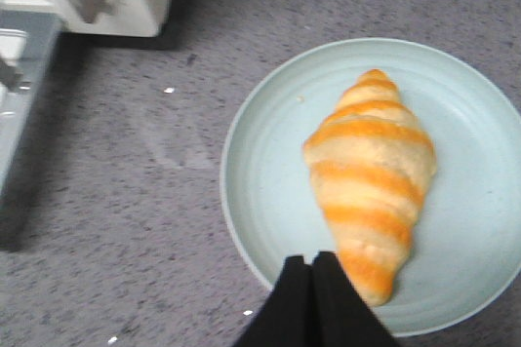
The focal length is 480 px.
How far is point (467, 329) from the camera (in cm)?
28.8
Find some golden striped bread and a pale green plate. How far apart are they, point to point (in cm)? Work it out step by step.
Golden striped bread: pixel (369, 156), depth ≈ 28.1 cm
Pale green plate: pixel (475, 231), depth ≈ 31.0 cm
Gap across the image ≈ 8.6 cm
Depth gap = 31.0 - 28.1 = 2.9 cm
Straight-line distance = √(gap across the image² + depth gap²) = √(8.6² + 2.9²) = 9.1 cm
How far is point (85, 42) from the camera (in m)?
0.37
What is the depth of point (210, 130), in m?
0.34
